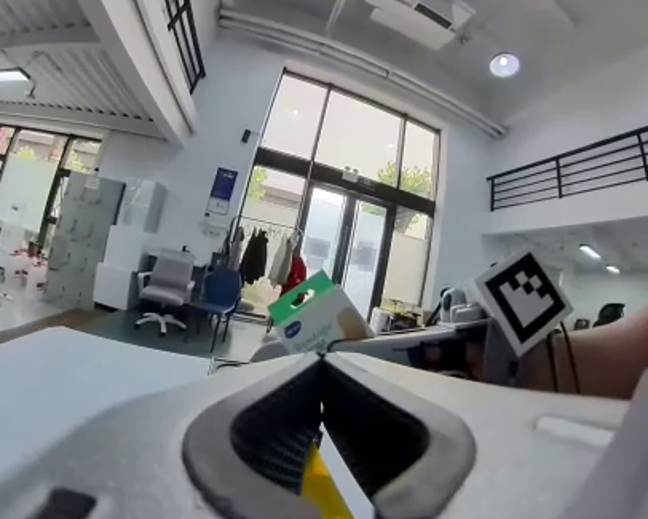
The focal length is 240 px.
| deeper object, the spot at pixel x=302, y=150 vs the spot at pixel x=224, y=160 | the spot at pixel x=302, y=150 |
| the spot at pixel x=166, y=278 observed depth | 2.52 m |
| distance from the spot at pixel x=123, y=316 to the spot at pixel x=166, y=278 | 0.72 m |
